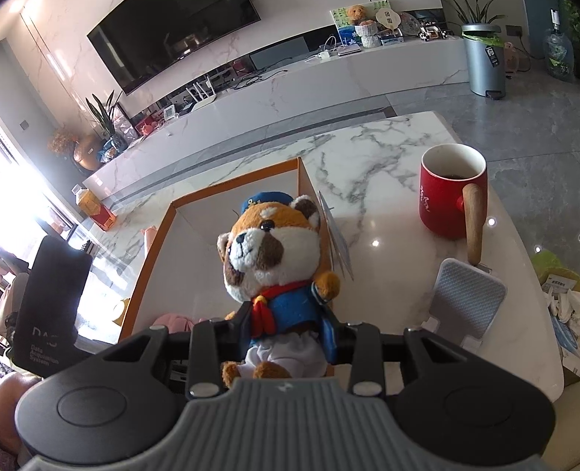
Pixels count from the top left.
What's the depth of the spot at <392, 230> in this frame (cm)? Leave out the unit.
35.0
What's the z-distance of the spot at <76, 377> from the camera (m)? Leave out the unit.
0.047
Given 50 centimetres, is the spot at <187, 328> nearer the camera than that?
yes
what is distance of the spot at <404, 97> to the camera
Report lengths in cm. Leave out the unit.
138.3
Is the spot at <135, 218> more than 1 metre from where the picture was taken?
no
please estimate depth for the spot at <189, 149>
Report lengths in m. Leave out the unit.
1.922
